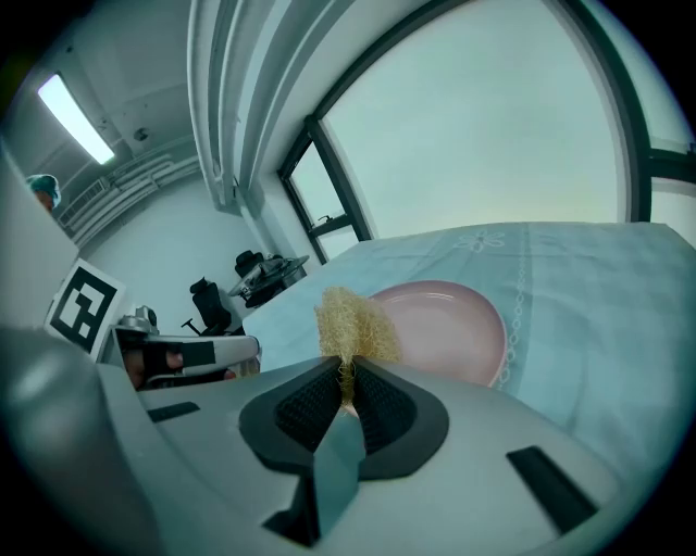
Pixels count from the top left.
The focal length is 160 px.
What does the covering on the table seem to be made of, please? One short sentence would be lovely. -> It seems to be made of fabric.
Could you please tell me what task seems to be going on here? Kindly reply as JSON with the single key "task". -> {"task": "cleaning a dish with a scrubber held in the gripper"}
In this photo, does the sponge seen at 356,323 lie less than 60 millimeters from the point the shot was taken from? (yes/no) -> No
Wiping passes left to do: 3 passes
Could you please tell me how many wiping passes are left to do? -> 3 passes
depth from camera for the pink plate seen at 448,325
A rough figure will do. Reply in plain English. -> Maybe 217 millimeters.
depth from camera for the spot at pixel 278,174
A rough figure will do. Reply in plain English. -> 1717 millimeters or so.
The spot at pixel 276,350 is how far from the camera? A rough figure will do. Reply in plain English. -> It's roughly 345 millimeters from the lens.
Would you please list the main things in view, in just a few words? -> Gripper, yellowish scrubber, pink plate, tablecloth, windows, office chair, square marker, ceiling light
